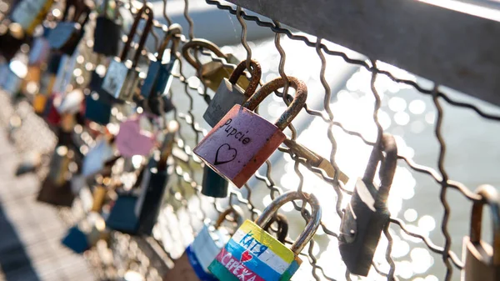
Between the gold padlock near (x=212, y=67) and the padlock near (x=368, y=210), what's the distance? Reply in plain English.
That's roughly 19 cm.
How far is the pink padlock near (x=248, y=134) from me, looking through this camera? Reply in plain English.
I'd estimate 50 cm.
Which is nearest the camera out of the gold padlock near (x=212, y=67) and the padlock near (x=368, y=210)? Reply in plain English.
The padlock is closer to the camera.
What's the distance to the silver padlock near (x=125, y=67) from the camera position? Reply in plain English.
Approximately 71 cm.
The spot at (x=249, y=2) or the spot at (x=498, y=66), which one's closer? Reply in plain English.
Closer: the spot at (x=498, y=66)
